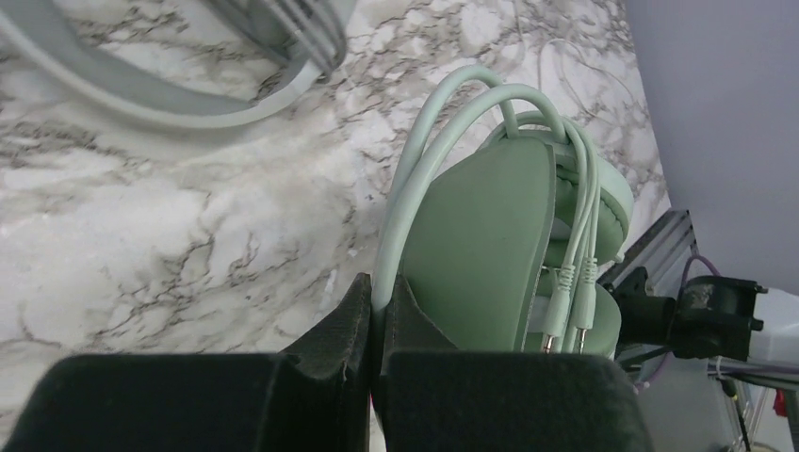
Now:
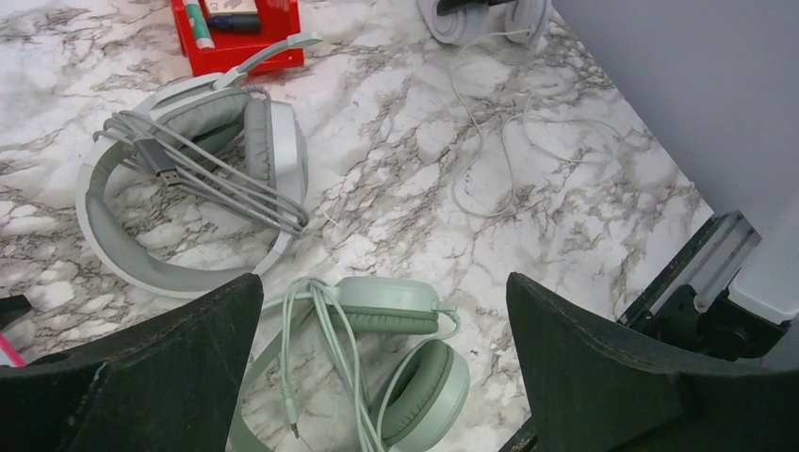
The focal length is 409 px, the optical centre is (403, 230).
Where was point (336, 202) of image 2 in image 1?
[359, 59]
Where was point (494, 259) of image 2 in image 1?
hidden
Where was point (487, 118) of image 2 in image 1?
[531, 29]
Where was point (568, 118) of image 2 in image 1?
[595, 65]
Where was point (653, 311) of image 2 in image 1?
[615, 285]
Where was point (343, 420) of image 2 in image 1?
hidden
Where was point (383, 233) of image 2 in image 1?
[405, 120]
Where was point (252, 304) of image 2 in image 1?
on the gripper
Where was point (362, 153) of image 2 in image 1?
[400, 6]
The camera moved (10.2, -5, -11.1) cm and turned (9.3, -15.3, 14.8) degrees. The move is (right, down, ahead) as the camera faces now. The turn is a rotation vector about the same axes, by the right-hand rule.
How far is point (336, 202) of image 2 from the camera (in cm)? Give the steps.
Same point in image 1: (359, 59)
Lens distortion: small
With the camera's turn undone = (359, 59) rotated by (-9.3, 15.3, -14.8) degrees = (436, 135)
Parallax in x = 436 - 336 = 100 px
Pixels from centre = 436 - 403 = 33 px
Depth = (focal length · move right - pixels from centre · move ahead) / parallax = (409 · 10.2 - 33 · (-11.1)) / 100 = (4171.8 - (-366.3)) / 100 = 4538.1 / 100 = 45.4 cm
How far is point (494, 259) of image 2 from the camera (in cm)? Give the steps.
Same point in image 1: hidden, so can't triangulate
Depth ≈ 50.1 cm
